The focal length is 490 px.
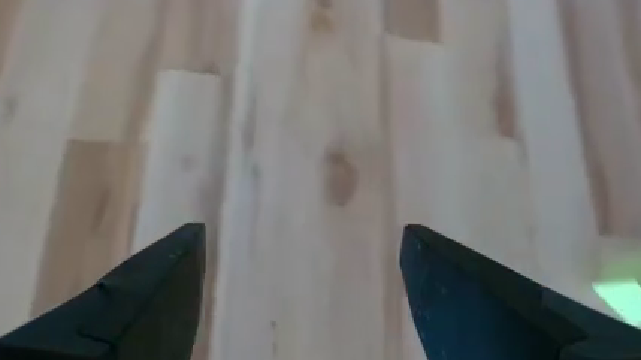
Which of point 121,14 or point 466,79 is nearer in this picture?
point 121,14

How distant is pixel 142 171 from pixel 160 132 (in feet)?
0.081

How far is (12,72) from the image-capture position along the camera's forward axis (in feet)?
0.826

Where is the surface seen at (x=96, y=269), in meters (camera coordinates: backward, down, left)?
(-0.232, 0.045, 0.112)

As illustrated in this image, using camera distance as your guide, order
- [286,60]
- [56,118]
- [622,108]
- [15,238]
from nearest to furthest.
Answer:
[15,238] < [56,118] < [286,60] < [622,108]

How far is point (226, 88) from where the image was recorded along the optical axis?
0.279m

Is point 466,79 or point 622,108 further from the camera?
point 622,108

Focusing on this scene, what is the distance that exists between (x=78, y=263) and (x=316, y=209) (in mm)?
126

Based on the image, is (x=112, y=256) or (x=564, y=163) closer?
(x=112, y=256)

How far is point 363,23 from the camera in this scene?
316 millimetres

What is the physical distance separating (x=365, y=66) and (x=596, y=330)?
0.836ft

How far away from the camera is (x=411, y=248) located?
10.6 cm

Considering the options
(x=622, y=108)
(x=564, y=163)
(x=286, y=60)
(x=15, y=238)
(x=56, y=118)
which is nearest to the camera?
(x=15, y=238)

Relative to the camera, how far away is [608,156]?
32.5 centimetres

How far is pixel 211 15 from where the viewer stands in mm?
292

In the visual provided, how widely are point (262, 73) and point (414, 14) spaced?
0.115 m

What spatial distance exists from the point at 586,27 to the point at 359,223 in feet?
0.747

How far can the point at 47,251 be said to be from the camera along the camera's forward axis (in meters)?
0.229

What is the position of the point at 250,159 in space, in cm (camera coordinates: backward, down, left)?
(-26.9, -1.2, 4.0)

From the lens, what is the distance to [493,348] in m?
0.078

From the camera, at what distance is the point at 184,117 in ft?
0.878

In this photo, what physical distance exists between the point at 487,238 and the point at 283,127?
133 mm

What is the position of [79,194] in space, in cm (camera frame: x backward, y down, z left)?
(-24.1, 0.8, 12.6)
